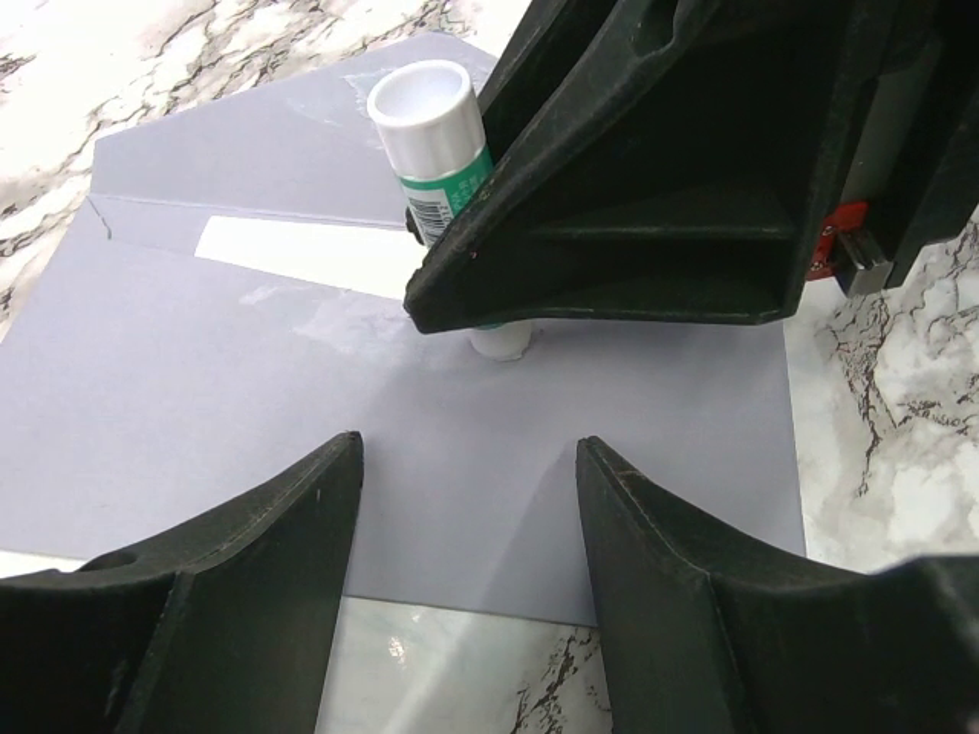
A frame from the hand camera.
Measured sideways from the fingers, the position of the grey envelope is eight centimetres left.
